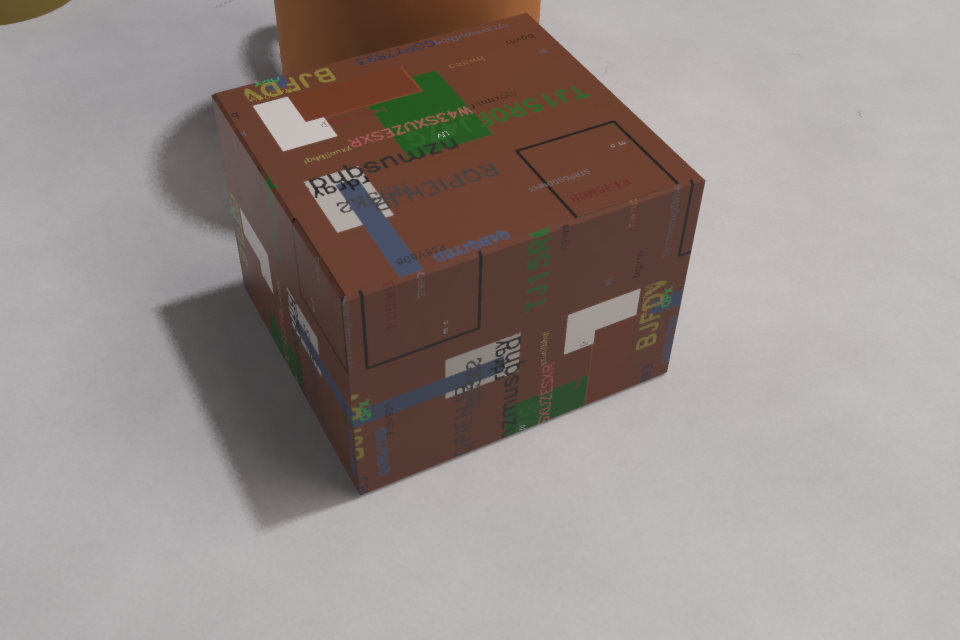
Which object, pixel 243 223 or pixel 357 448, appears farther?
pixel 243 223

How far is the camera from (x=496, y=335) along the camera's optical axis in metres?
0.238

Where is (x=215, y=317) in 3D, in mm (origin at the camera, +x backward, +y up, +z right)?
(-291, 1, -68)

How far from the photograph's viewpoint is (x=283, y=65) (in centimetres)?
31.6

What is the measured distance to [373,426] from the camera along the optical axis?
23.8 centimetres

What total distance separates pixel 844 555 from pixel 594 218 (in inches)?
3.58

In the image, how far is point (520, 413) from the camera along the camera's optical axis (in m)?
0.261

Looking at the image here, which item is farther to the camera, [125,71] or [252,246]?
[125,71]

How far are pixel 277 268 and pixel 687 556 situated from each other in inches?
4.28

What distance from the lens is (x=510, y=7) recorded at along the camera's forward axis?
0.952ft

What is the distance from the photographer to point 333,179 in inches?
9.23

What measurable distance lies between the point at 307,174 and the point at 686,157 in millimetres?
147

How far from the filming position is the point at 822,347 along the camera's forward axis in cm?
28.8

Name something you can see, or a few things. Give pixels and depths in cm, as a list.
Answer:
- box (455, 240): 22.2 cm

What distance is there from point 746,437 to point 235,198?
0.436 feet

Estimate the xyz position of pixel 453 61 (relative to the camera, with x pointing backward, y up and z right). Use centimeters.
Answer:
(-26.7, 6.0, -0.6)

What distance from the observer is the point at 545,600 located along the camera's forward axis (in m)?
0.235

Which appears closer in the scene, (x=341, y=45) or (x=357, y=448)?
(x=357, y=448)
